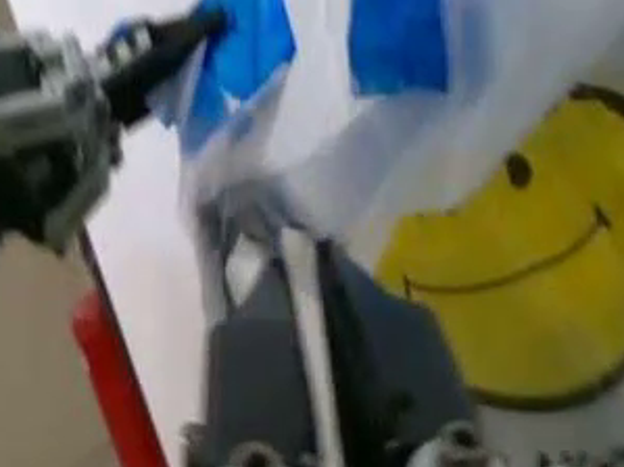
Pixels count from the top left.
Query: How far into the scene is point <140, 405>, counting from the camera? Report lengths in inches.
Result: 41.8 inches.
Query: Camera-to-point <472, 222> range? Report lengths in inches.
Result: 14.5 inches.
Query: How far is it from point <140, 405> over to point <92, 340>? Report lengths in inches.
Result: 4.5 inches.
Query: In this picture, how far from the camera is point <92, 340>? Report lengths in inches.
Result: 42.2 inches.
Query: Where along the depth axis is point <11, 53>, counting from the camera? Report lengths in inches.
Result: 11.2 inches.
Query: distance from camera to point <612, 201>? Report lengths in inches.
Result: 12.7 inches.
